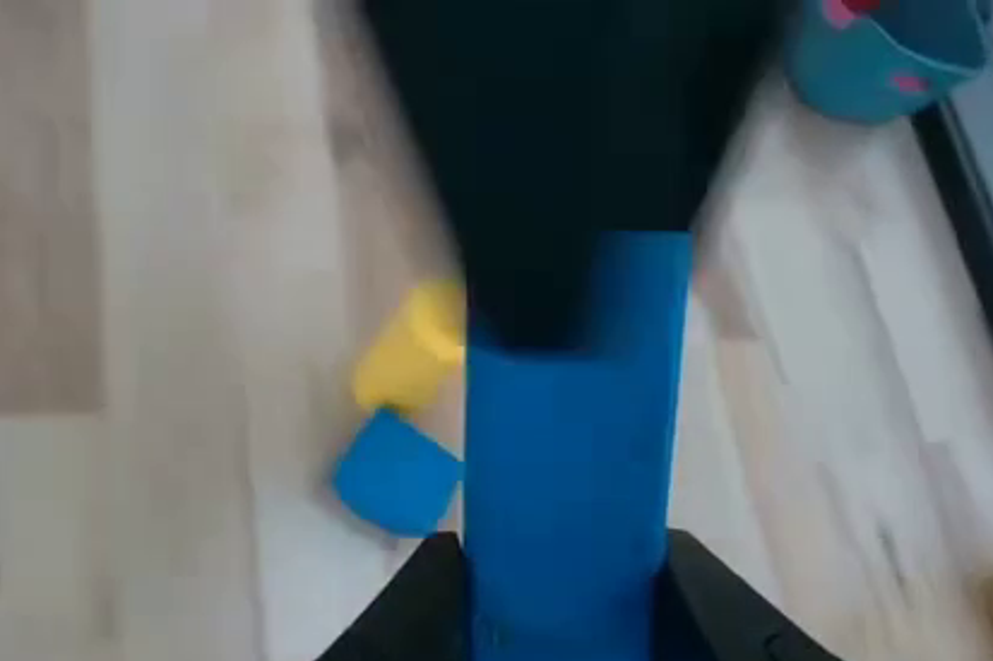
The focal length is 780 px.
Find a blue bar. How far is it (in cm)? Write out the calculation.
Location: (563, 578)
Endpoints: (464, 511), (665, 528)
Span in pixels = √((665 − 464)² + (528 − 511)²) = 202 px
True span ≈ 2.3 cm
Depth = focal length × true span / span in pixels = 780 × 2.3 / 202 = 8.9 cm
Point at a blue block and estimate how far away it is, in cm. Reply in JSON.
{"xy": [397, 469], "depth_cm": 26.1}
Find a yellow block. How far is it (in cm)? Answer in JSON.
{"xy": [407, 349], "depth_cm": 24.5}
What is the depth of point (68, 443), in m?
0.243
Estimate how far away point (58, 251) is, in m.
0.260
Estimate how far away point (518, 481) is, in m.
0.087
